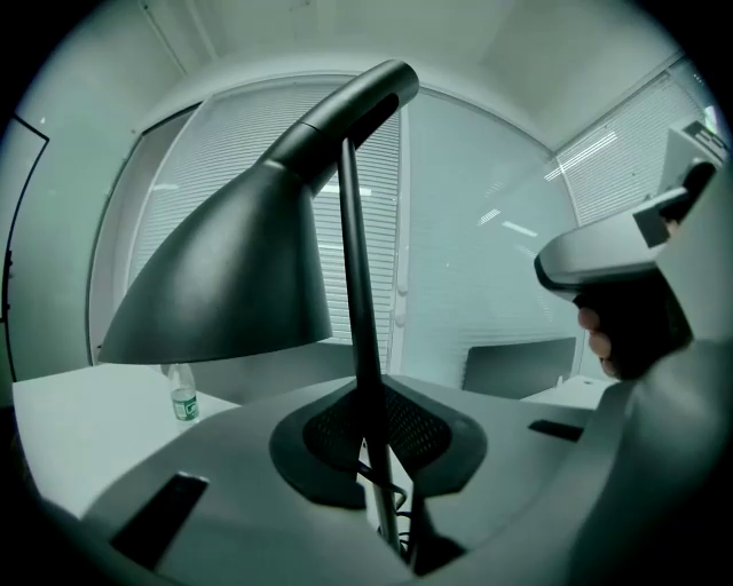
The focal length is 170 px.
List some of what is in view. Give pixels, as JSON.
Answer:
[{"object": "shade", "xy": [229, 286]}]

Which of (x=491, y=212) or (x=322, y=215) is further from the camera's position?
(x=491, y=212)

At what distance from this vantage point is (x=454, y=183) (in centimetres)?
58.1

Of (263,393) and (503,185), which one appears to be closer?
(263,393)

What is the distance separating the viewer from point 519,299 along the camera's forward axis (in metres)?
0.582

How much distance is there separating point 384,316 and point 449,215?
0.435 metres

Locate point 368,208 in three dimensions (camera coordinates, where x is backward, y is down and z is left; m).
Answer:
(-0.536, -0.276, 0.000)

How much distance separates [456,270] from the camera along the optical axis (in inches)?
21.78

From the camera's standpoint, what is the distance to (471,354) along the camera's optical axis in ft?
1.611

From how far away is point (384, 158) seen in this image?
55.6 cm

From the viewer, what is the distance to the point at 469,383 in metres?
0.483

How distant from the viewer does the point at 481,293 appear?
1.835ft

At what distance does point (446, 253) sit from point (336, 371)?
51.2 cm

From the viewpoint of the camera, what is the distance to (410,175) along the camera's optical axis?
1.843 ft

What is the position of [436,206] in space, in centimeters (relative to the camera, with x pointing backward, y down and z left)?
(-56.3, -31.1, -24.8)

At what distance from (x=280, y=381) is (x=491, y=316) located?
29.30 inches

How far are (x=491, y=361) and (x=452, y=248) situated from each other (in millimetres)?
411
